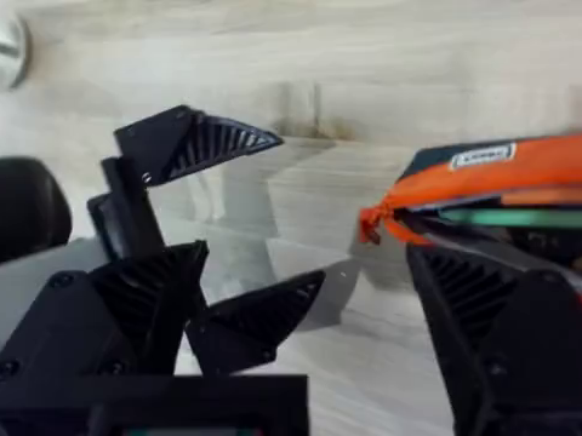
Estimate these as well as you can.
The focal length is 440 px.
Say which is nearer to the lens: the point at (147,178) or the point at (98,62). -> the point at (147,178)
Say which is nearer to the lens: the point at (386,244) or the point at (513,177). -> the point at (513,177)
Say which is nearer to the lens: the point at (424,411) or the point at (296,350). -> the point at (424,411)
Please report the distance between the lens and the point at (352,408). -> 37.5 cm
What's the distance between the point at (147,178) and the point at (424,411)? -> 26.8 cm
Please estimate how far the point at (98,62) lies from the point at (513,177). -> 46.4 cm
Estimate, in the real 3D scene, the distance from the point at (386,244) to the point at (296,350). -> 13.1 cm
